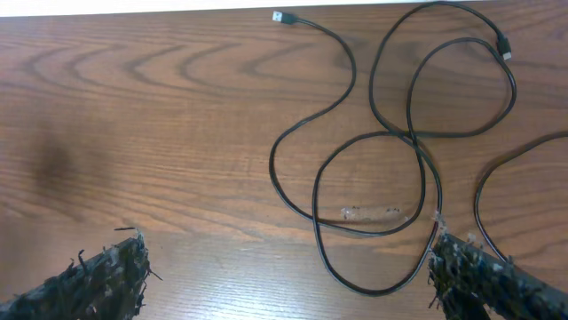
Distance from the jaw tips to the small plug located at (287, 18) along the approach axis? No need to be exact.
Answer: 40 cm more.
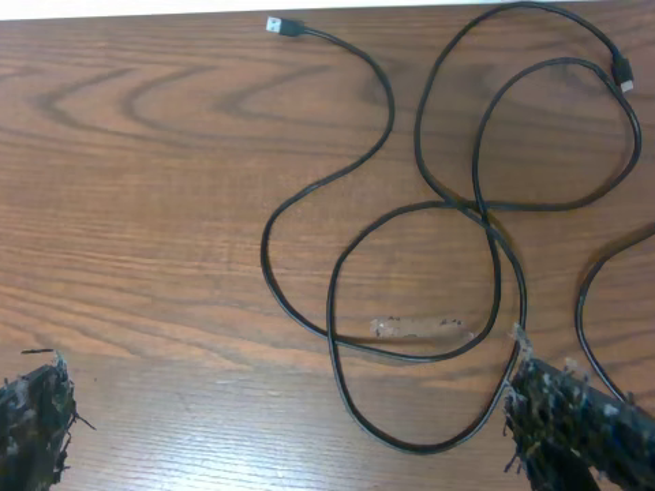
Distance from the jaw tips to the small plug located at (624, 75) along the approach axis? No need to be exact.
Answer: 33 cm more.
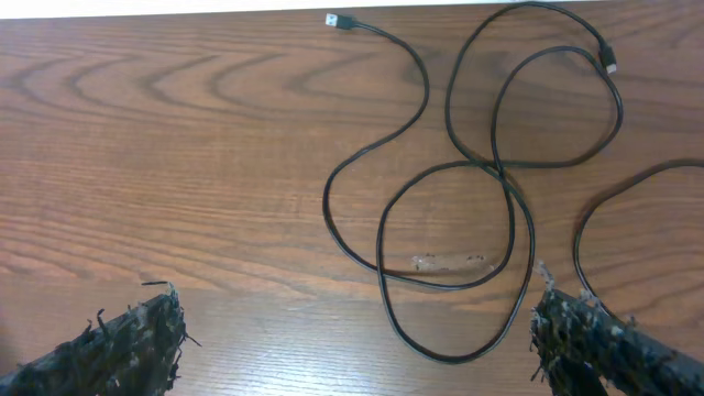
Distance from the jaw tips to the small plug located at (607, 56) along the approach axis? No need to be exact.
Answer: 34 cm more.
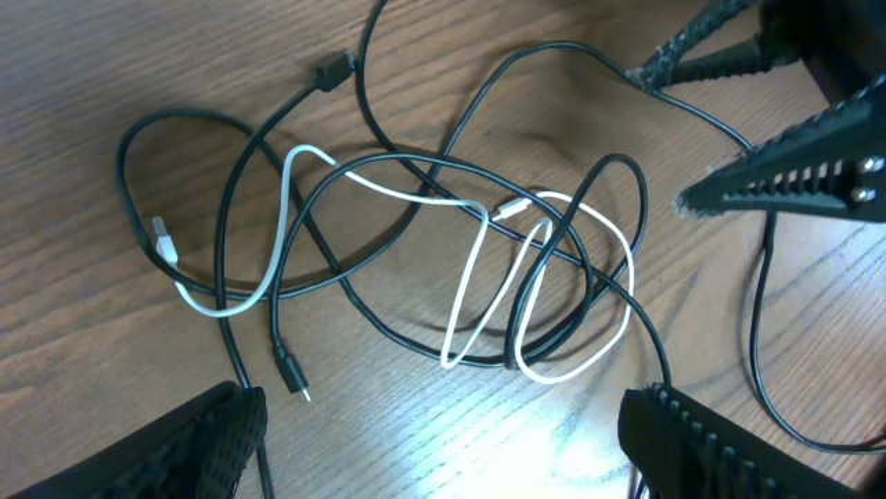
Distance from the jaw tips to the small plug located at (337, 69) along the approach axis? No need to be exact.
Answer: 23 cm more.
